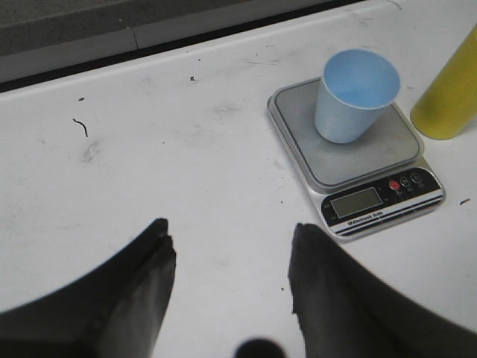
Prompt: Turn this picture upside down. Is the cup then on the right or left of the bottle at (452, 94)?
Response: right

Prompt: Seen from behind a backlit sign showing this photo, does the cup appear to the right or left of the bottle at (452, 94)?
Response: right

